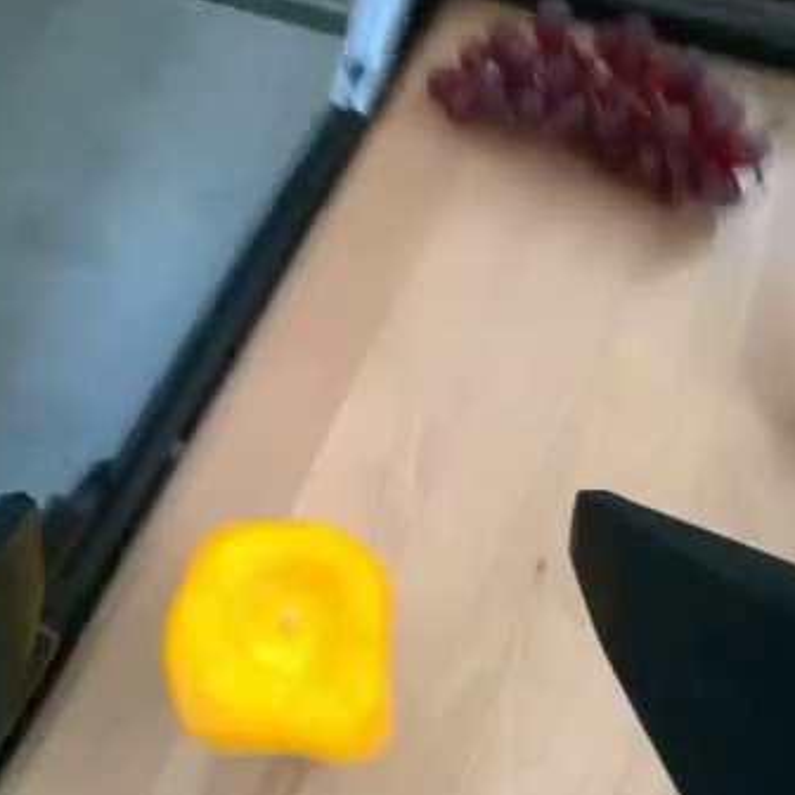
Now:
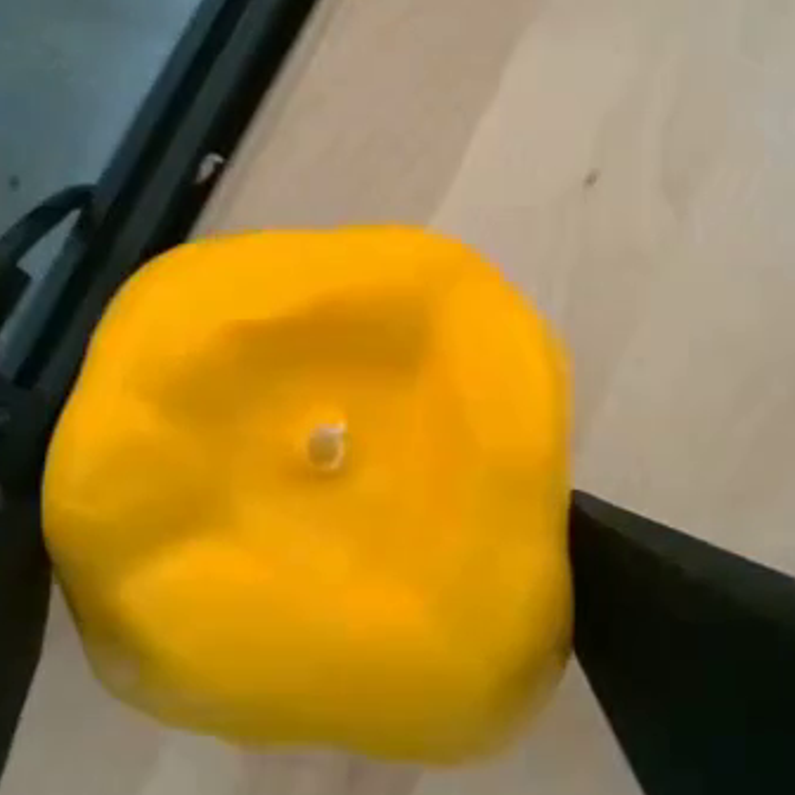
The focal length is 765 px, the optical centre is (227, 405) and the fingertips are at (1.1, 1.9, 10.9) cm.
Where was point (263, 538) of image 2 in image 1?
[263, 660]
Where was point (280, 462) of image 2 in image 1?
[269, 627]
